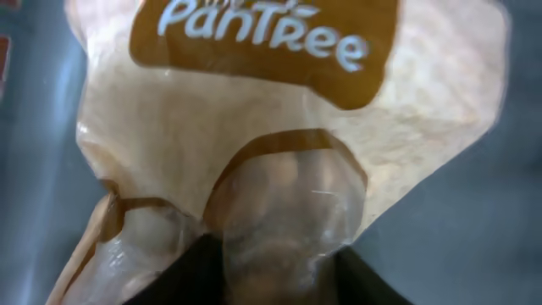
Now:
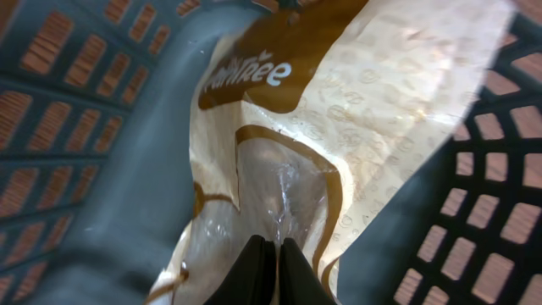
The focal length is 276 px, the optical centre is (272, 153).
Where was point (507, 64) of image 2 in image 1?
out of view
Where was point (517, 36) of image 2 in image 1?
out of view
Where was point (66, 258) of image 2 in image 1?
out of view
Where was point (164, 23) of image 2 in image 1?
out of view
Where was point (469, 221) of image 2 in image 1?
out of view
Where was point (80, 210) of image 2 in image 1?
out of view
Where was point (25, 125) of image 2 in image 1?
out of view
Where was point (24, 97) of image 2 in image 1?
out of view
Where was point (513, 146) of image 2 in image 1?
out of view
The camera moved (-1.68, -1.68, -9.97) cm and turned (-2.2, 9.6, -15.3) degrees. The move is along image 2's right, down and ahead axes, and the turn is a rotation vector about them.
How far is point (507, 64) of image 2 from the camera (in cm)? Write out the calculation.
In image 1: out of view, so can't triangulate
Depth by eye ≈ 13.0 cm
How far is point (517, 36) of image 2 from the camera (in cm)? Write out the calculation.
In image 1: out of view, so can't triangulate
Depth by eye ≈ 11.4 cm
